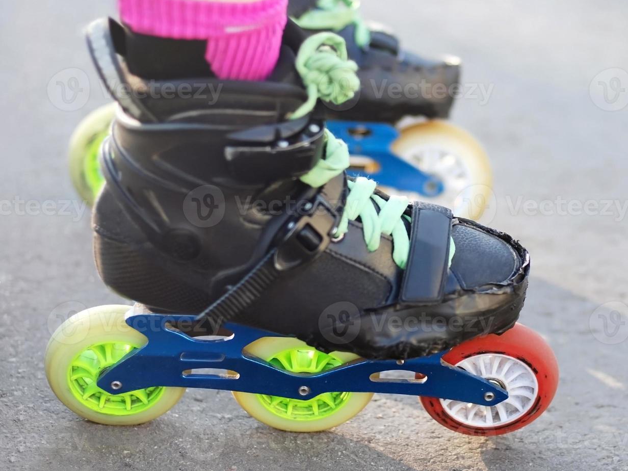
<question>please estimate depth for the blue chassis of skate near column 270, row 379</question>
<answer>89 cm.</answer>
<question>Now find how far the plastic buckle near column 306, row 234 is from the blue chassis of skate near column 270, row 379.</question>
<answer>13 cm.</answer>
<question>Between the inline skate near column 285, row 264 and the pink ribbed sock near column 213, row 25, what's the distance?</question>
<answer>16 cm.</answer>
